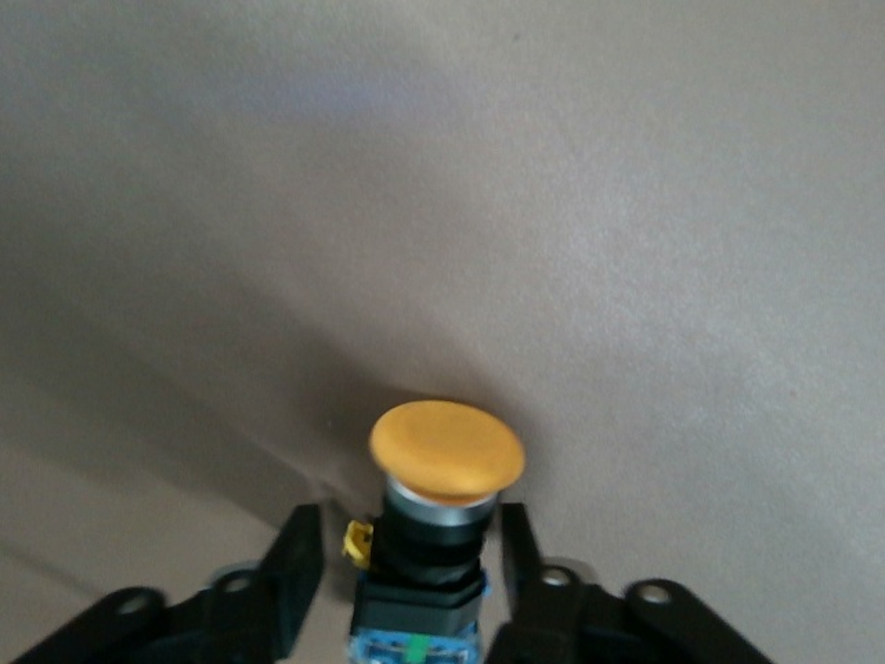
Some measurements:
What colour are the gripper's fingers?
The gripper's fingers are black.
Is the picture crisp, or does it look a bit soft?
It looks a bit soft and grainy, with slightly blurry edges.
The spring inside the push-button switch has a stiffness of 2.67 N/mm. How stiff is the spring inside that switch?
The spring inside the switch has a stiffness of 2.67 N/mm.
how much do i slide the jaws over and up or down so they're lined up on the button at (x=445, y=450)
0.011 meters right, then 0.035 meters up
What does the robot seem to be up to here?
It seems to be grasping, or about to grasp, a push-button switch between its two gripper fingers.
